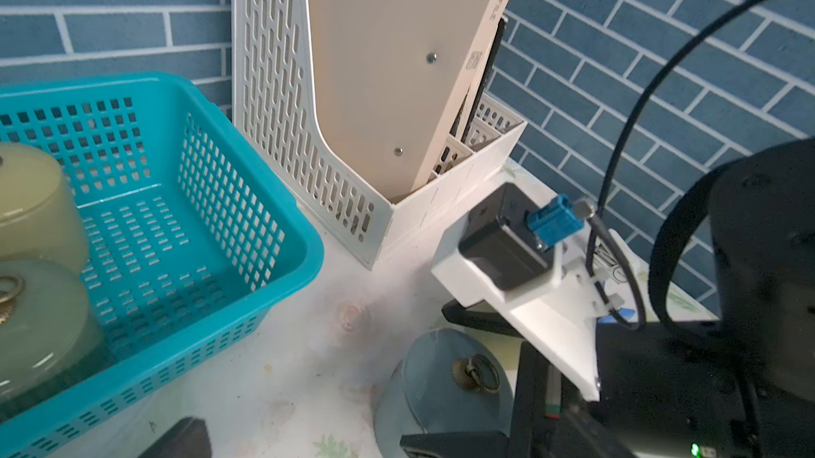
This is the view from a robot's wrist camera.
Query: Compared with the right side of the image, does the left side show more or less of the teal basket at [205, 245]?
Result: more
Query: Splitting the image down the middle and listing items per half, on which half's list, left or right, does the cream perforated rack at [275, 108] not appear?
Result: right
